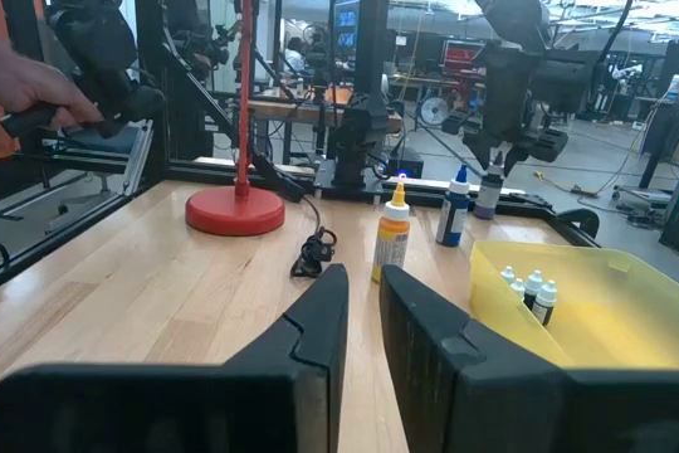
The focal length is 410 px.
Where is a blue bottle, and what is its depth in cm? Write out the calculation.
Pixel: (455, 200)
Endpoints: (446, 246), (464, 165)
Apparent size = √((464 − 446)² + (246 − 165)²) = 83 px
Physical size ≈ 12.7 cm
Depth = focal length × physical size ÷ apparent size = 410 × 12.7 ÷ 83 = 62.7 cm
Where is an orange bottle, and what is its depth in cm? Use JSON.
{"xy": [394, 222], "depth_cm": 45.2}
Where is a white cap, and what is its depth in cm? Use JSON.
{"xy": [533, 281], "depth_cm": 43.2}
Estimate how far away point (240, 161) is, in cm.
60.4
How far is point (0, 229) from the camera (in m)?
0.515
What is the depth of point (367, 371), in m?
0.347
